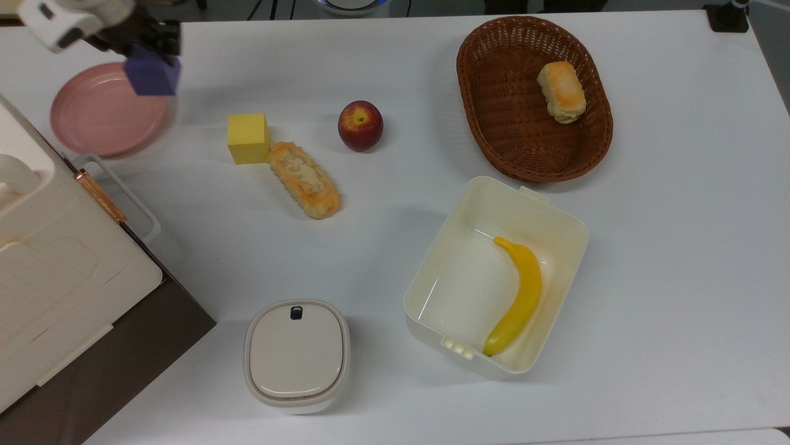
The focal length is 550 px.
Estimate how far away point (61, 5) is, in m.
0.610
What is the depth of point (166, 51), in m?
0.793
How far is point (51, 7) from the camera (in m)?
0.618
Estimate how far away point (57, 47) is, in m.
0.635
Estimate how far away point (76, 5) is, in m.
0.605
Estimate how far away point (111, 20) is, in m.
0.648
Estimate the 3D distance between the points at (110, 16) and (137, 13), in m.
0.054
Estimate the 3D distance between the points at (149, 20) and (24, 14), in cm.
14.3
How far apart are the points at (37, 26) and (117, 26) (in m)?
0.085
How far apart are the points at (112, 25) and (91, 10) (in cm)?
5.1
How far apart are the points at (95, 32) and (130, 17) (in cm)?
5.3
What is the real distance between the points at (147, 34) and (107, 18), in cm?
9.8
